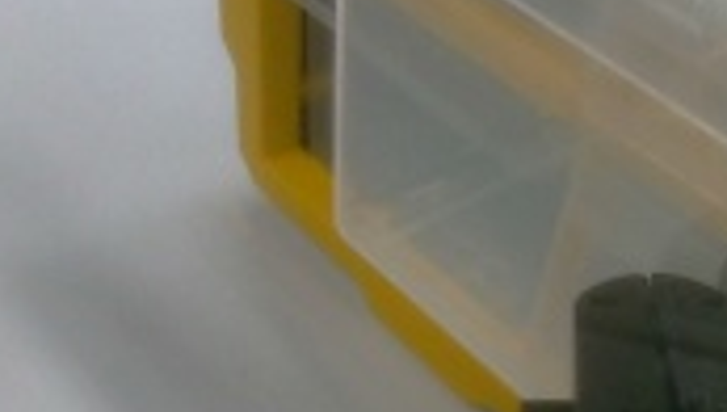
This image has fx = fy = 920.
**Question:** depth from camera for pixel (254,35)
I need it in inches. Use a full sentence.
**Answer:** Measured from the camera, pixel (254,35) is 12 inches away.

**Question:** I want to know how far pixel (229,98) is from the camera. I need it in inches. Use a full sentence.
**Answer:** The image puts pixel (229,98) at a depth of 15 inches.

**Question:** Depth-wise, pixel (128,409) or pixel (14,119): which comes first? Use a full sentence.
**Answer:** Of pixel (128,409) and pixel (14,119), the shallower in depth is pixel (128,409).

**Question:** How much distance separates the camera from pixel (300,279) (inches)? Use a full sentence.
**Answer:** The image puts pixel (300,279) at a depth of 13 inches.

**Question:** What is the true 3D distance from pixel (271,376) to pixel (229,98) (inches)? Use a full sentence.
**Answer:** The estimated distance from pixel (229,98) to pixel (271,376) is 6 inches.

**Question:** how far between pixel (128,409) and pixel (300,279)
I need it in inches. Use a full sentence.
**Answer:** The actual distance between pixel (128,409) and pixel (300,279) is close to 3 inches.

**Question:** Which one is less deep in the scene, pixel (65,157) or pixel (271,376)? Use a full sentence.
**Answer:** Between pixel (271,376) and pixel (65,157), the nearer to the camera turns out to be pixel (271,376).

